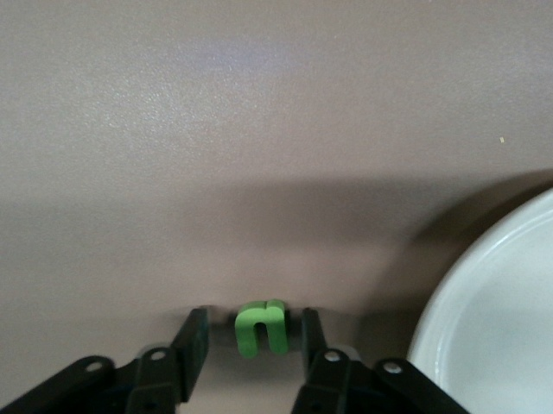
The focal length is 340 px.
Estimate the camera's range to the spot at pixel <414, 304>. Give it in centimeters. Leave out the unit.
15.5
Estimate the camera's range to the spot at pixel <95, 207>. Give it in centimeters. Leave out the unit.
15.4
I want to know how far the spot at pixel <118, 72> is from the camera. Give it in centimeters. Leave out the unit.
14.5
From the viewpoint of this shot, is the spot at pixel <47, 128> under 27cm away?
Yes.
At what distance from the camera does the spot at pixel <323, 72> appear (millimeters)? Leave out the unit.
142
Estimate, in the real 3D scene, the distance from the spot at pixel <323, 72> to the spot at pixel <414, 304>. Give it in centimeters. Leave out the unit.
11.2
